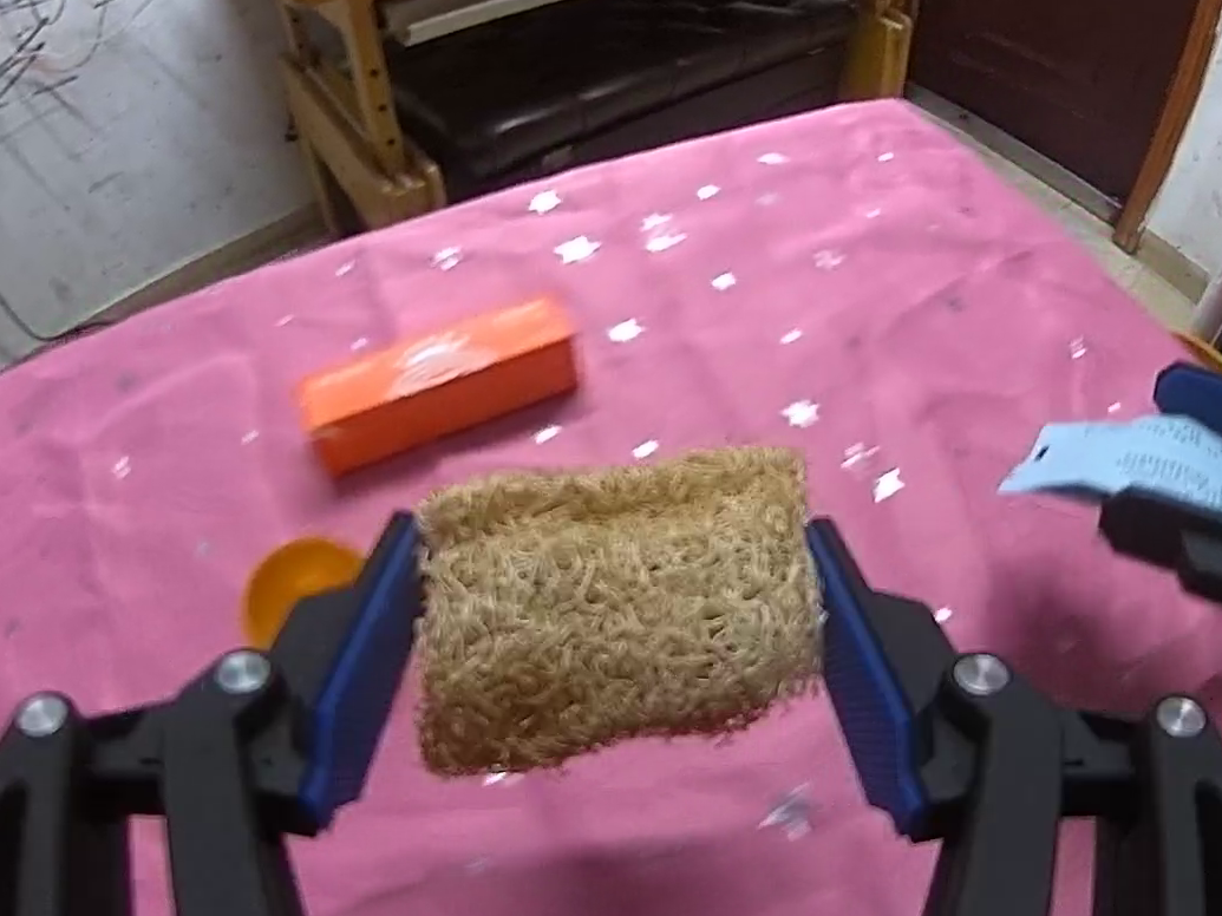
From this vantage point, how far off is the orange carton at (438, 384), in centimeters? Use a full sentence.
The estimated depth of the orange carton at (438, 384) from the camera is 22.3 cm.
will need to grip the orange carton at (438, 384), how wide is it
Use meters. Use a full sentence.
The real-world width of the orange carton at (438, 384) is close to 0.033 m.
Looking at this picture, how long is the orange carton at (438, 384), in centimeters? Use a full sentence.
A ruler laid along the orange carton at (438, 384) would read about 9.0 cm.
